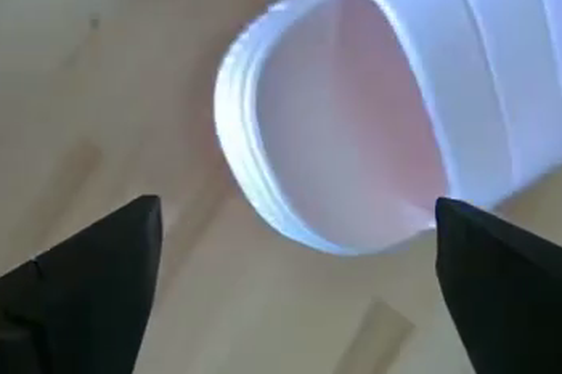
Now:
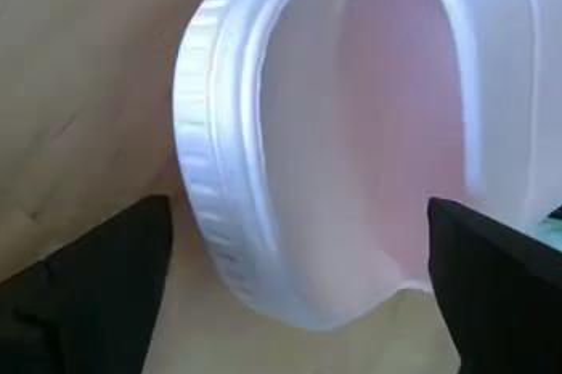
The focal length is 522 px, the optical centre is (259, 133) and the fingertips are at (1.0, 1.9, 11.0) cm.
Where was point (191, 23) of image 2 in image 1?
[224, 62]
